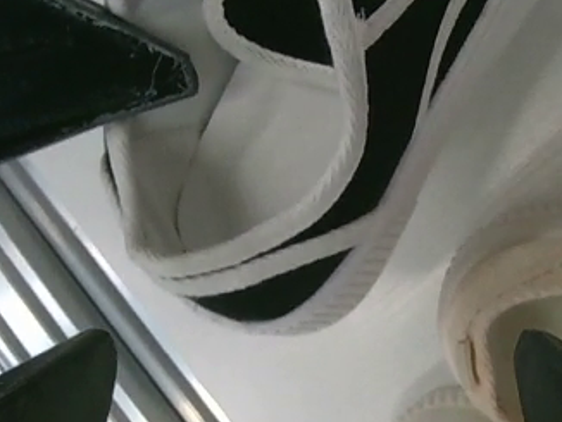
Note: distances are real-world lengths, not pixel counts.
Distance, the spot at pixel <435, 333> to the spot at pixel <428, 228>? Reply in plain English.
Measured point to point, the spot at pixel <435, 333> and the spot at pixel <428, 228> are 1.8 inches apart.
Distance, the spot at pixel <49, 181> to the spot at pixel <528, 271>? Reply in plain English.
Measured point to point, the spot at pixel <49, 181> and the spot at pixel <528, 271> are 10.5 inches apart.
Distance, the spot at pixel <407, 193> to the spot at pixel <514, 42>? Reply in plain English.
Measured point to point, the spot at pixel <407, 193> and the spot at pixel <514, 42> are 4.4 inches apart.
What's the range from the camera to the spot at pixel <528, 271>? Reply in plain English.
The z-distance from the camera to the spot at pixel <528, 271> is 7.8 inches.
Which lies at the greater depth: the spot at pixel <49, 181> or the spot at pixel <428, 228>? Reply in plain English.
Of the spot at pixel <49, 181> and the spot at pixel <428, 228>, the one with the larger depth is the spot at pixel <49, 181>.
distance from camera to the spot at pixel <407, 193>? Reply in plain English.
The spot at pixel <407, 193> appears at a camera distance of 7.3 inches.
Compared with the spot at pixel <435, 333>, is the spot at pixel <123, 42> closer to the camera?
yes
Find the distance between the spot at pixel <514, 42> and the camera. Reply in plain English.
The distance between the lens and the spot at pixel <514, 42> is 10.3 inches.
